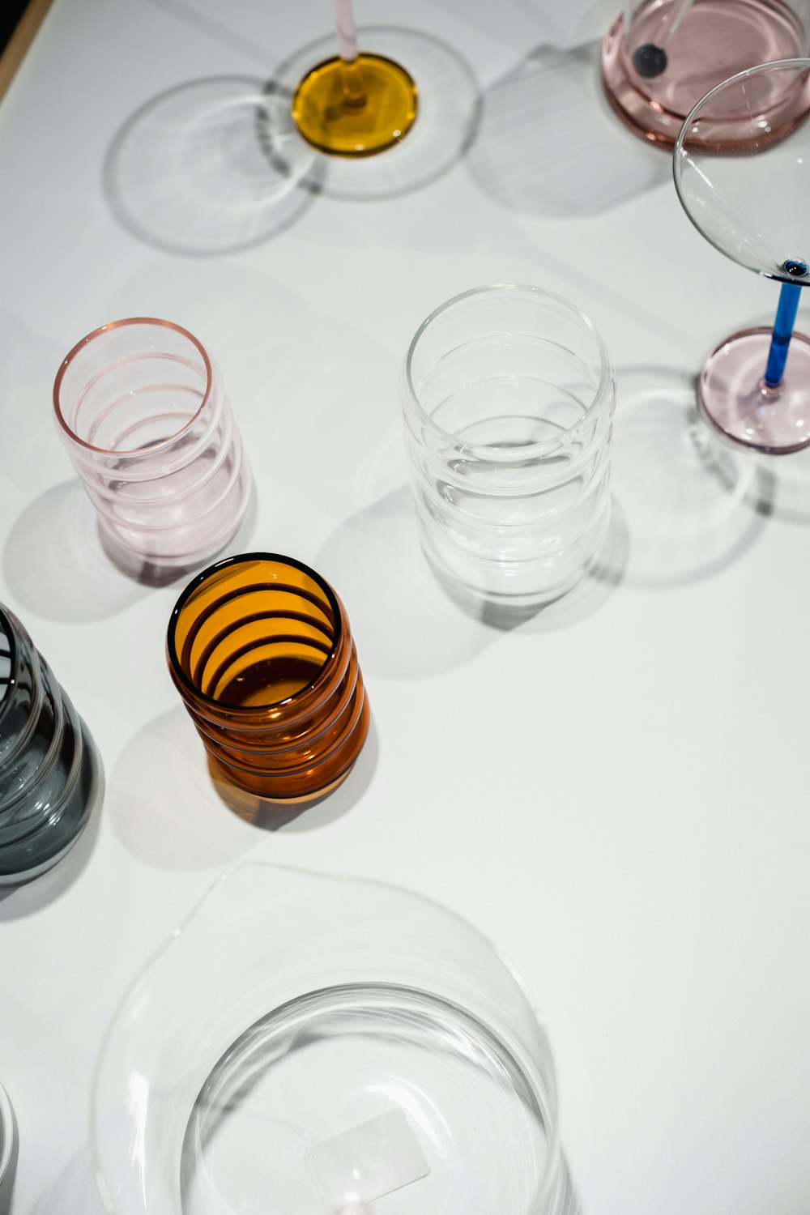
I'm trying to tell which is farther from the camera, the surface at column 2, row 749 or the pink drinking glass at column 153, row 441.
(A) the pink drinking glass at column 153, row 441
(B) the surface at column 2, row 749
A

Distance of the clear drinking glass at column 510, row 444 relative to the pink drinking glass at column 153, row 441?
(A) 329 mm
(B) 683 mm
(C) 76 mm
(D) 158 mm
D

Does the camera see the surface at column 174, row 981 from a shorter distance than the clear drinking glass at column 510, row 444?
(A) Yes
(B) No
A

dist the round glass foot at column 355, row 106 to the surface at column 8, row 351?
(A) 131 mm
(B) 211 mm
B

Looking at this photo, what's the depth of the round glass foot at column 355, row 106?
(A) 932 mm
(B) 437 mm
A

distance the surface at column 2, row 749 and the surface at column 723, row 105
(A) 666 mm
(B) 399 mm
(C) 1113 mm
B

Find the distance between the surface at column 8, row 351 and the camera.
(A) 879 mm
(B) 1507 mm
A

